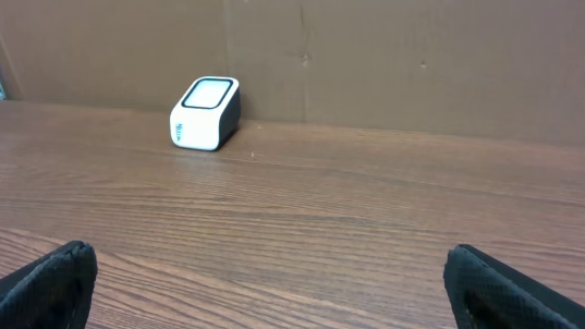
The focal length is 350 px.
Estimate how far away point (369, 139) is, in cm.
58.5
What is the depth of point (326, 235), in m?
0.38
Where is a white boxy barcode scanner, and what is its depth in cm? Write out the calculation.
Position in the image: (205, 117)
Edge pixels: (171, 113), (240, 113)
Size in pixels = 240 - 171 = 69 px
Actual size ≈ 11.5 cm
Depth = focal length · actual size / size in pixels = 350 · 11.5 / 69 = 58.3 cm
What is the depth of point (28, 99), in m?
0.94
